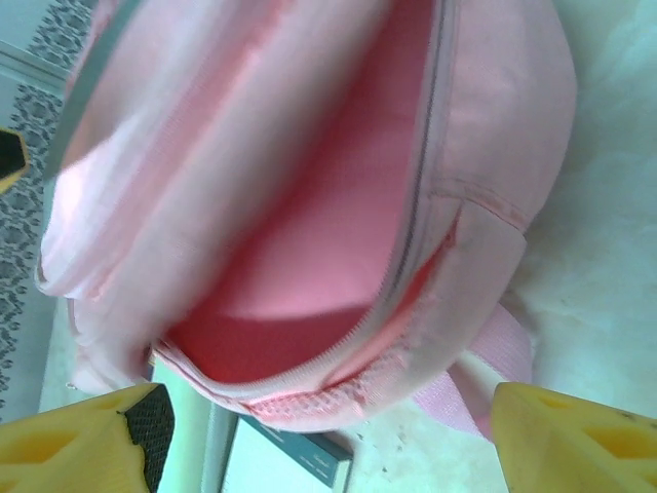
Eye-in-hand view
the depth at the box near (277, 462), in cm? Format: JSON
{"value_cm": 24.8}
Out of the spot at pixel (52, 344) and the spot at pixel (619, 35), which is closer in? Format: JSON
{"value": "spot at pixel (619, 35)"}
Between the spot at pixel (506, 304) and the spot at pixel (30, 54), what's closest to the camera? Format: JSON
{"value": "spot at pixel (506, 304)"}
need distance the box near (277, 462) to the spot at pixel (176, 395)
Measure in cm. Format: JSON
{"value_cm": 8.1}
